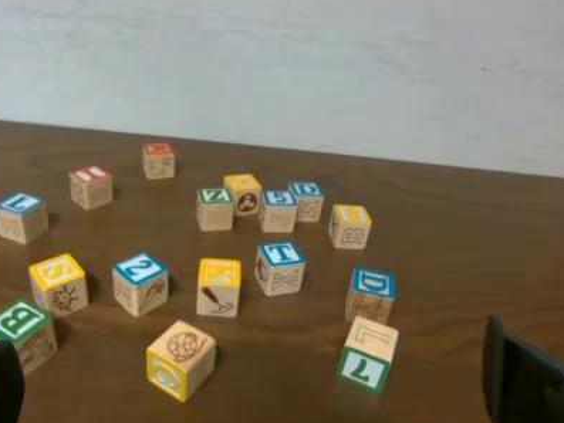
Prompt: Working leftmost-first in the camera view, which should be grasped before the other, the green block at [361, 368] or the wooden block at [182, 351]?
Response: the wooden block

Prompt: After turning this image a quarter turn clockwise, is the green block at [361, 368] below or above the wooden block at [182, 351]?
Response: below

